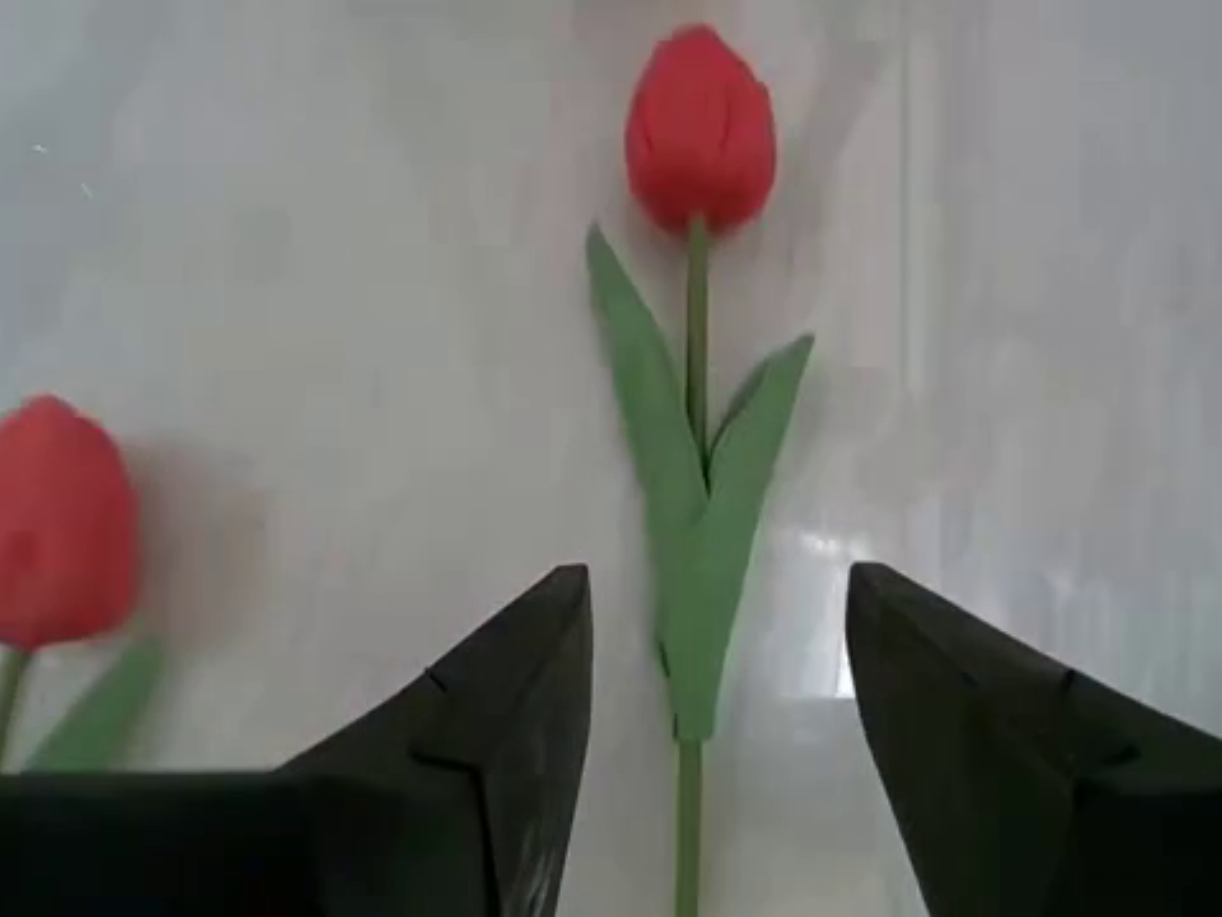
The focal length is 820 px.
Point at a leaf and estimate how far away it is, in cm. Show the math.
Position in the image: (85, 747)
Edge pixels: (81, 698), (130, 739)
Size in pixels = √((130 − 81)² + (739 − 698)²) = 64 px
Actual size ≈ 1.2 cm
Depth = focal length × actual size ÷ size in pixels = 820 × 1.2 ÷ 64 = 15.4 cm
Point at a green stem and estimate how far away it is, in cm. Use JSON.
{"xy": [16, 658], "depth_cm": 16.0}
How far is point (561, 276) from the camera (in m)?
0.198
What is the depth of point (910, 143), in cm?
21.1
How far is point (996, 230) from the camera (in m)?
0.206
